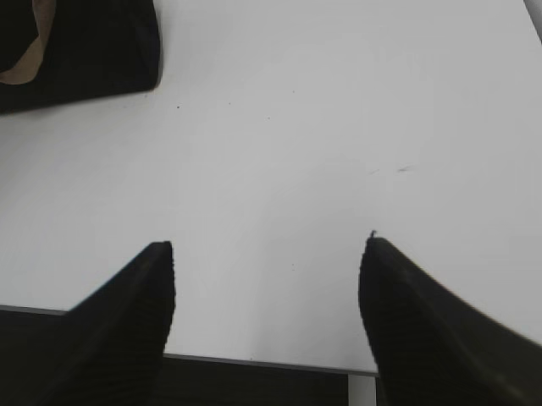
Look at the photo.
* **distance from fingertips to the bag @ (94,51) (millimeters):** 360
